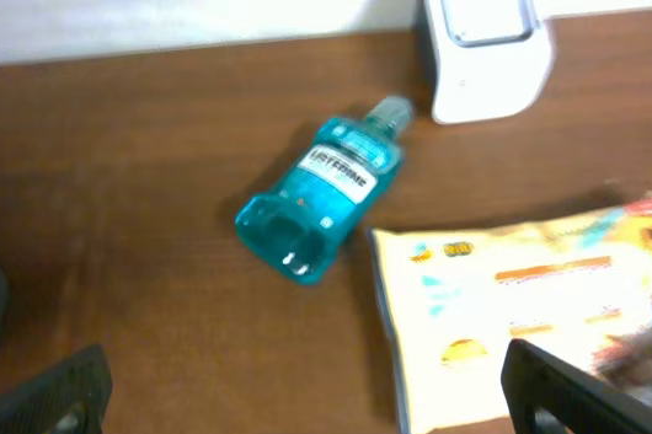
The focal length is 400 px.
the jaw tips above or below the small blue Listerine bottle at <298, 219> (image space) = below
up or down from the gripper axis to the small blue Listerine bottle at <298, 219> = down
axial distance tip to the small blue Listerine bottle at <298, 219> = 7.8 inches
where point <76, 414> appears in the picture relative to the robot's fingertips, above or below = below
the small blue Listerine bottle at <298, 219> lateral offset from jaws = 0.3 inches left
